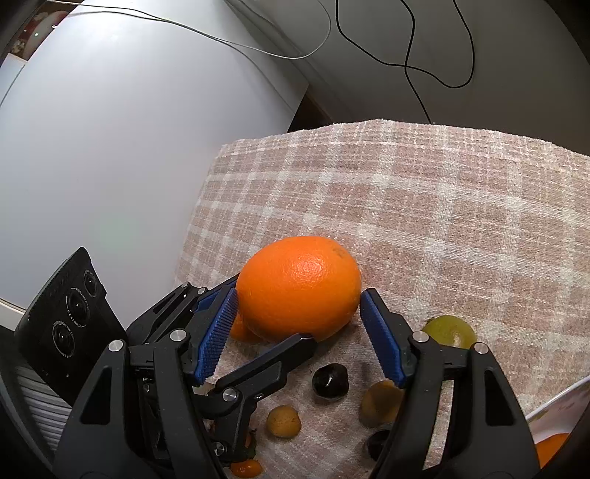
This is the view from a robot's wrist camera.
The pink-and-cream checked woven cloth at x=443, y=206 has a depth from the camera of 12.1 centimetres.
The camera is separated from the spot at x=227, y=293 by 10.8 centimetres.
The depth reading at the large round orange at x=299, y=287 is 10.5 centimetres.
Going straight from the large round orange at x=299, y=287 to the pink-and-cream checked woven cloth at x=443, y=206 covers 10.1 centimetres.
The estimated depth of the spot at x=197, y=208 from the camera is 30.0 centimetres.
